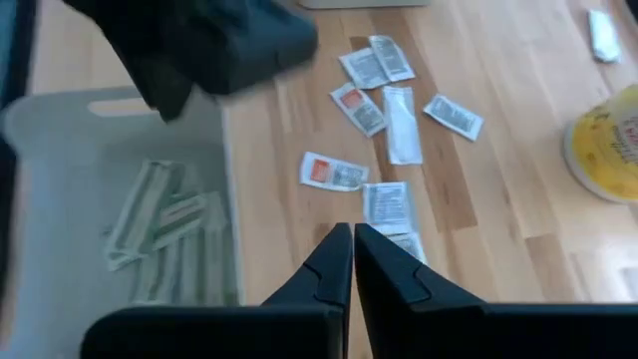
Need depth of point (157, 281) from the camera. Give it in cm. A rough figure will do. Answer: 25
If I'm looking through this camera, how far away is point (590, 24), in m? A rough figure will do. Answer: 0.42
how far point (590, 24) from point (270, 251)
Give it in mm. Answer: 501
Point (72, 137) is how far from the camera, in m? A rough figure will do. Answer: 0.26
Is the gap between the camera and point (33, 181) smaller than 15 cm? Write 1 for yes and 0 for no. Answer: 0
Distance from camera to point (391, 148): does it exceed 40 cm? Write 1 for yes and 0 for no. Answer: 0
